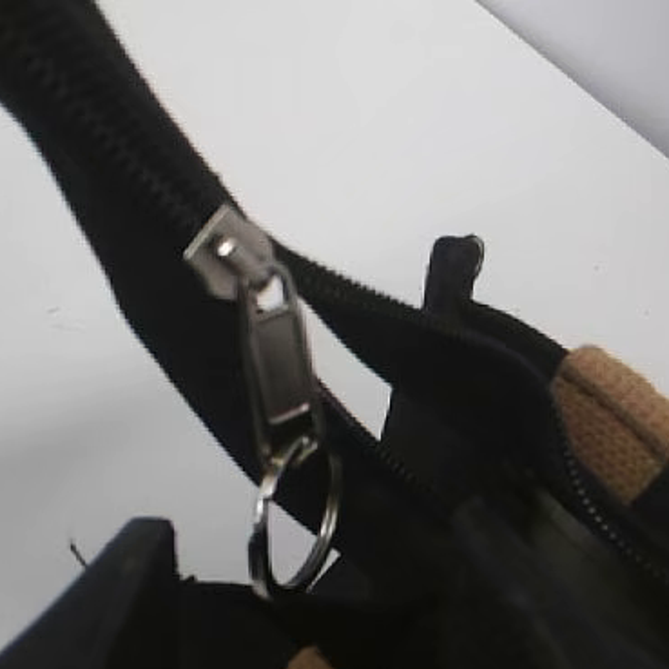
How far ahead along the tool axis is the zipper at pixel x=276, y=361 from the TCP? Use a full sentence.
The forward distance from the fingertips along the tool axis to the zipper at pixel x=276, y=361 is 1.2 cm.

